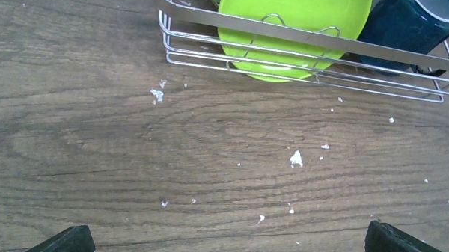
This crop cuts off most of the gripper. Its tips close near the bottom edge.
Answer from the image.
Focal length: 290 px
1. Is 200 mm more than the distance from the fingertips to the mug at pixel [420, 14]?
no
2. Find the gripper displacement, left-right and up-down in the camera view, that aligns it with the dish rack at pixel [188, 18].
left by 30 mm, up by 58 mm
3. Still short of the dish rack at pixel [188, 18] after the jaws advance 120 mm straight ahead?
yes
